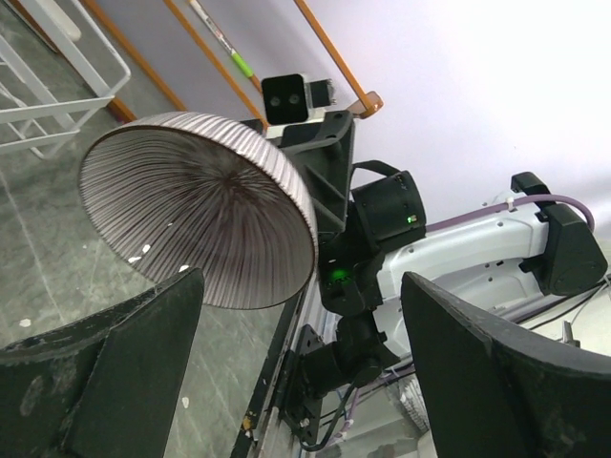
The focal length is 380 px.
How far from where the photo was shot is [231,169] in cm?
19.7

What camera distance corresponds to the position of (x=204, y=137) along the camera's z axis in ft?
0.445

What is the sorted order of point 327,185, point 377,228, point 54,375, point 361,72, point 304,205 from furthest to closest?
point 361,72, point 377,228, point 327,185, point 304,205, point 54,375

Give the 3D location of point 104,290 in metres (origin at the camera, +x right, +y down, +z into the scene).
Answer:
(-0.192, 0.057, 0.356)

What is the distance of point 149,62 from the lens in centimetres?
64.7

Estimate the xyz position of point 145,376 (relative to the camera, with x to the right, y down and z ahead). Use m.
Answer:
(-0.044, 0.040, 0.102)

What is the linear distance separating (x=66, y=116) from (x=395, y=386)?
31.62 inches

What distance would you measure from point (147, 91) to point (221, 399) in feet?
1.658

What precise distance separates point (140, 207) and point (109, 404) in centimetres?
13.2

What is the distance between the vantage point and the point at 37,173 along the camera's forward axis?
1.199ft

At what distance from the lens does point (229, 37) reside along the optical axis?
2.179 ft

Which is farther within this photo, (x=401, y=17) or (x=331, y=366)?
(x=401, y=17)

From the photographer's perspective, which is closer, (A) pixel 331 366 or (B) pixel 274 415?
(B) pixel 274 415

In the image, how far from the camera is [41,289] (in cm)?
30.6

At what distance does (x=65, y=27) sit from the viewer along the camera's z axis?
469 mm

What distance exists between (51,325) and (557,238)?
459mm

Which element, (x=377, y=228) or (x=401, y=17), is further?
(x=401, y=17)

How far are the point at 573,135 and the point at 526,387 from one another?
77.9cm

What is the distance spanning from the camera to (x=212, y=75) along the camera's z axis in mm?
645

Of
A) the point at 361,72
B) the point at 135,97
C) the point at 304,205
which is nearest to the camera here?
the point at 304,205

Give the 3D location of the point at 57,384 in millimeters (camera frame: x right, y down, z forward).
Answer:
(-43, 27, 65)

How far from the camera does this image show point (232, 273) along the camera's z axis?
0.700 feet

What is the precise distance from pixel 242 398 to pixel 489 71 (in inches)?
25.58
